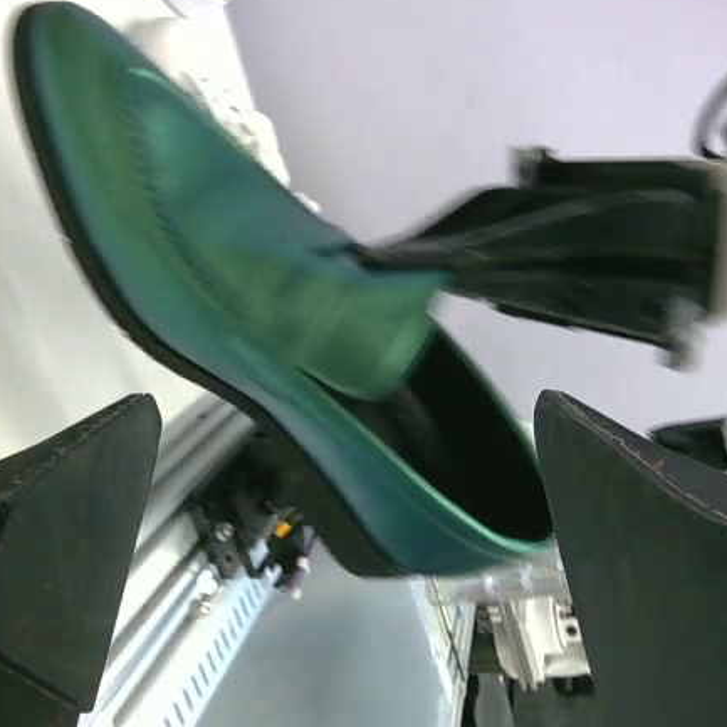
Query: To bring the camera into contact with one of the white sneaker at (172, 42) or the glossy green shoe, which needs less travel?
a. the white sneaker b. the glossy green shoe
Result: b
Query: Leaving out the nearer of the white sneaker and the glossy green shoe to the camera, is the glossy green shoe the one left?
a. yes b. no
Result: b
